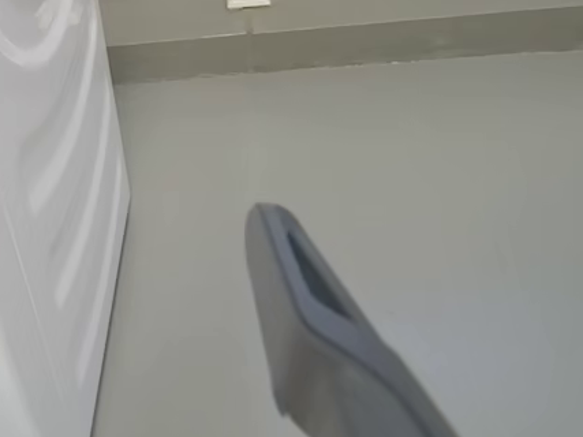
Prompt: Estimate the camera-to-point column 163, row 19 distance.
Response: 102.3 centimeters

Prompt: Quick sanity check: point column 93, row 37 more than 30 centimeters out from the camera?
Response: yes

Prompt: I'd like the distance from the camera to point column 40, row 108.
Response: 43.3 centimeters

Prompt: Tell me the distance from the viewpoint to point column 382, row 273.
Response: 74.3 centimeters

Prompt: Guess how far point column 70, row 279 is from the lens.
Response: 51.3 centimeters

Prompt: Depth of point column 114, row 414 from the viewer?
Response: 59.6 centimeters

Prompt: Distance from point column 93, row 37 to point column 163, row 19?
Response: 44.4 centimeters

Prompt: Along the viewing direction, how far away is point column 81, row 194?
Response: 55.2 centimeters

